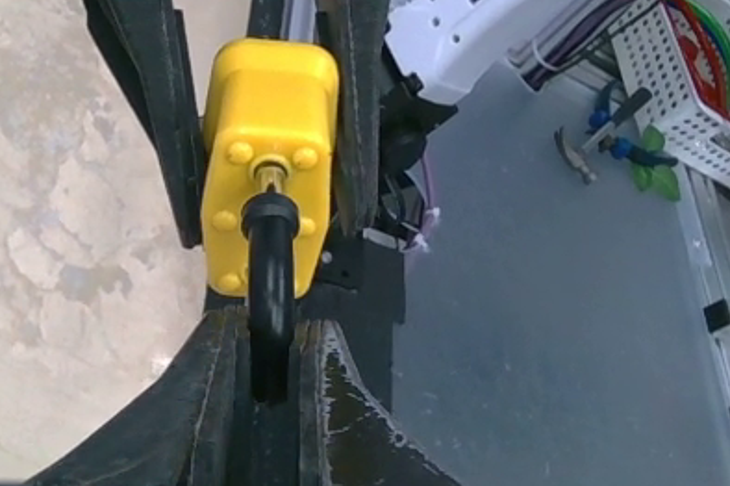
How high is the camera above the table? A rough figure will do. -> 46 centimetres
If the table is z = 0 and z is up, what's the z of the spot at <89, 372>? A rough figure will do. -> 0 centimetres
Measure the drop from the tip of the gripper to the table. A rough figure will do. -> 34 centimetres
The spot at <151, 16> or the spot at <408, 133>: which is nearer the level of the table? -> The spot at <408, 133>
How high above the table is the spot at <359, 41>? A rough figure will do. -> 35 centimetres
